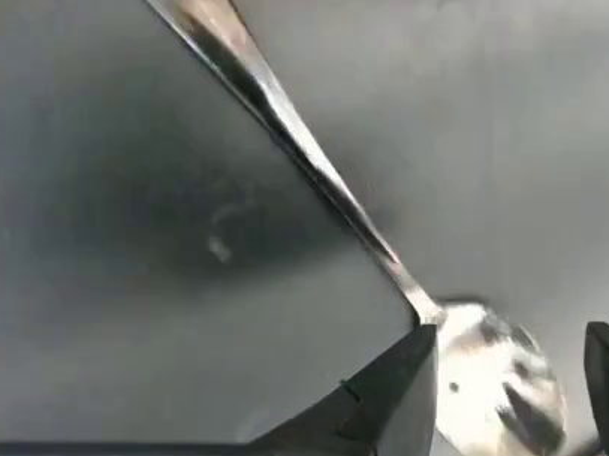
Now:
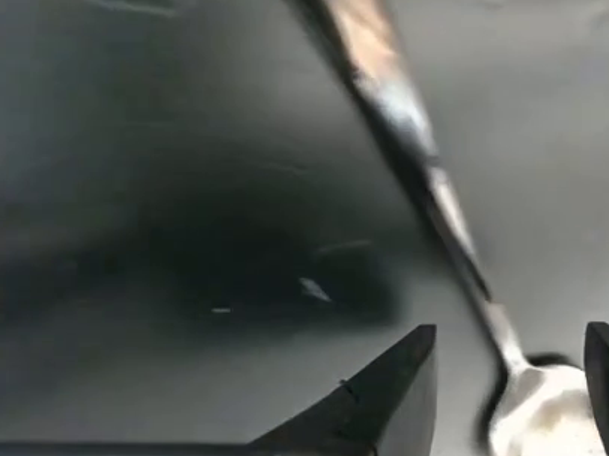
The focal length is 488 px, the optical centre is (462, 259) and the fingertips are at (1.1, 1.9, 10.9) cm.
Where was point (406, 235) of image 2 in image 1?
[302, 203]
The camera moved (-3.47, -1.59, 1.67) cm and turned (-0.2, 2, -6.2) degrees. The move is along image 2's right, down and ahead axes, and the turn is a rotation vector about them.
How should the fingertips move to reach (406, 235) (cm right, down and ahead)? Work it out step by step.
In image 1: (302, 203)
Lens distortion: small
Corrected for the turn = (302, 203) rotated by (0.2, -2, 6.2) degrees = (290, 183)
Parallax in x = 290 - 406 = -116 px
Pixels from centre = 290 - 462 = -172 px
Depth = (focal length * move right - pixels from centre * move ahead) / parallax = (488 * (-3.47) - (-172) * 1.67) / (-116) = (-1693.36 - (-287.24)) / (-116) = -1406.12 / (-116) = 12.1 cm
Right of the camera = (x - centre x) * depth / focal length = (406 - 462) * 12.1 / 488 = -1.4 cm
Down from the camera = (y - centre y) * depth / focal length = (235 - 259) * 12.1 / 488 = -0.6 cm
From the fingertips = (right, down, depth) - fingertips = (-1.4, -0.6, 12.1) - (1.1, 1.9, 10.9) = (-2.5, -2.5, 1.2) cm
Would closing now pinch that exact spot? no
